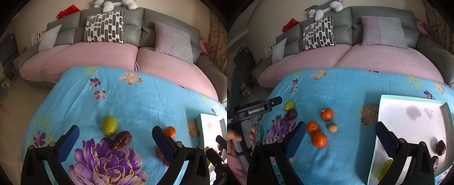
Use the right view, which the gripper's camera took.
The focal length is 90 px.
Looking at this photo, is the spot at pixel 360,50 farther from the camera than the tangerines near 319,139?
Yep
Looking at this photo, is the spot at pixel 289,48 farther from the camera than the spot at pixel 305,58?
Yep
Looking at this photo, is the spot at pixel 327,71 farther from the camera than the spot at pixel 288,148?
Yep
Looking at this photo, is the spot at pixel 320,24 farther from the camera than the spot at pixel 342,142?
Yep
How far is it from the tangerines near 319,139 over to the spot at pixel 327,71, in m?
0.316
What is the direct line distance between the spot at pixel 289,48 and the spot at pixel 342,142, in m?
1.452
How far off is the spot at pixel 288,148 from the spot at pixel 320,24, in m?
1.027
